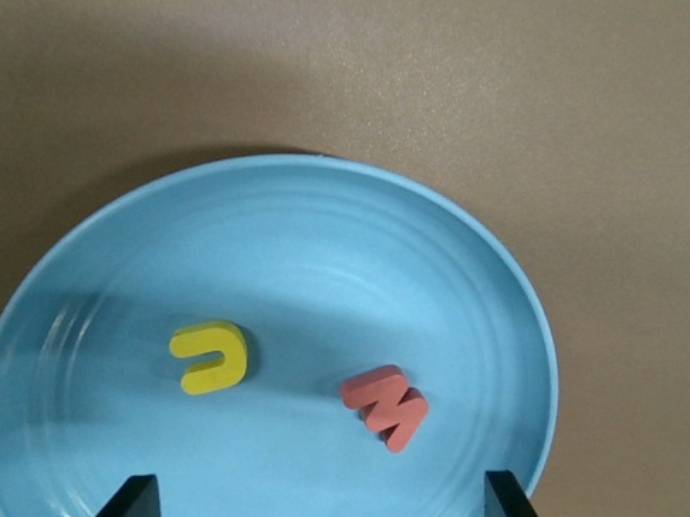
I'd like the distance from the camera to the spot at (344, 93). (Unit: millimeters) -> The spot at (344, 93) sits about 182 millimeters away.
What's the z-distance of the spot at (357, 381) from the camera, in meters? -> Depth: 0.20 meters.
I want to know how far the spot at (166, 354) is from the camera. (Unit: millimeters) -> Roughly 192 millimeters from the viewpoint.
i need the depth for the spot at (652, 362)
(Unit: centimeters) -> That's 23 centimeters.
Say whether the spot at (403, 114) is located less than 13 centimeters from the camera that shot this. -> no
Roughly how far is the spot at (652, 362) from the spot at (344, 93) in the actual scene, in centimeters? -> 17 centimeters or so.
